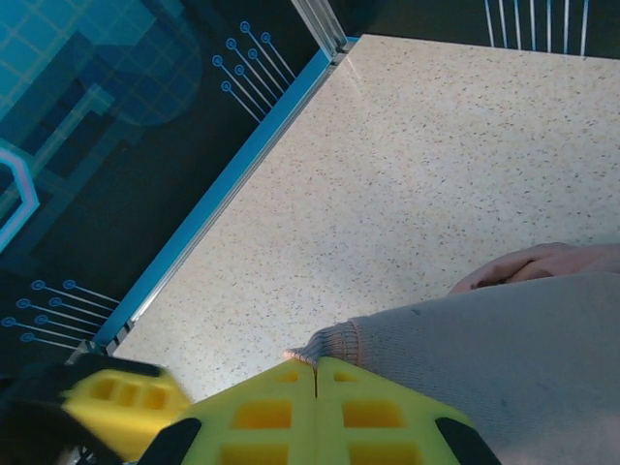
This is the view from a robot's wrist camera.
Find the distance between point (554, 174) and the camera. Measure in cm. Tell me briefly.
Somewhere near 38.8 centimetres.
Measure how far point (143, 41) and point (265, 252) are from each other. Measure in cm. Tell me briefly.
Just about 35.4 centimetres.
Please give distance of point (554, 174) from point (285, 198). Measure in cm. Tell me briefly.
Approximately 34.9 centimetres.
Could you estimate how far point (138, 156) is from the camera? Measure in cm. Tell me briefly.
It's about 60.9 centimetres away.
